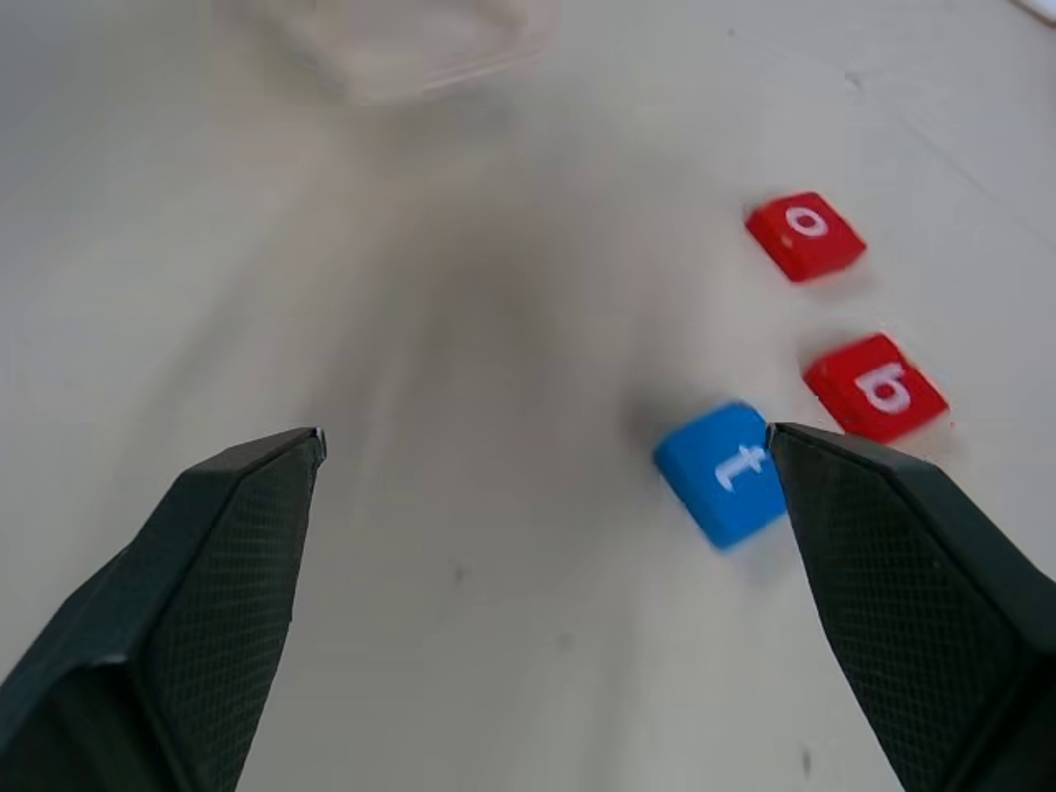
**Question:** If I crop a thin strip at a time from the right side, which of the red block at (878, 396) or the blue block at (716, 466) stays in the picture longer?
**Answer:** the blue block

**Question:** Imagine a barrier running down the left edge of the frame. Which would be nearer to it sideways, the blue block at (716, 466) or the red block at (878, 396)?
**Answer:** the blue block

